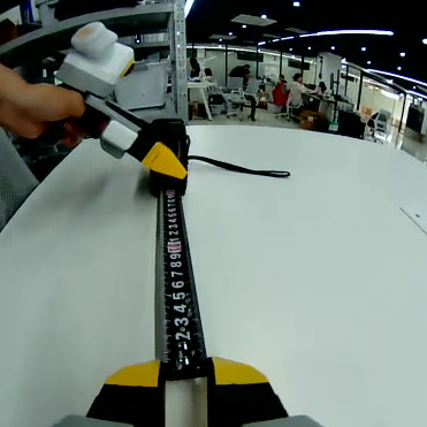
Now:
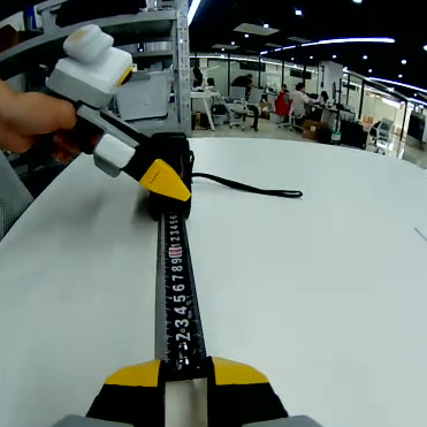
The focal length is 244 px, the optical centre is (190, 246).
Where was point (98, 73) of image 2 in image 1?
[104, 66]
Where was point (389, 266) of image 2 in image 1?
[371, 237]
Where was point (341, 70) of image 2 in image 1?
[339, 62]
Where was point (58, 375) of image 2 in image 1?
[68, 326]
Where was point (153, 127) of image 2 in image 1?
[152, 115]
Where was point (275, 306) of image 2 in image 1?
[262, 265]
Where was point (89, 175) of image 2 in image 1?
[94, 157]
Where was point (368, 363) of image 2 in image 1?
[349, 316]
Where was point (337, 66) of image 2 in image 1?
[336, 57]
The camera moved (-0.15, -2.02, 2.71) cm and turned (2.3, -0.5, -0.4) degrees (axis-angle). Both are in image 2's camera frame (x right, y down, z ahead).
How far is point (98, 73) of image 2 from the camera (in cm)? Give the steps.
Same point in image 1: (104, 66)
Lens distortion: too large to triangulate
Depth ≈ 16.6 cm
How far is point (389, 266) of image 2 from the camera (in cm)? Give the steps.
Same point in image 1: (371, 237)
Lens distortion: too large to triangulate
Depth ≈ 19.0 cm
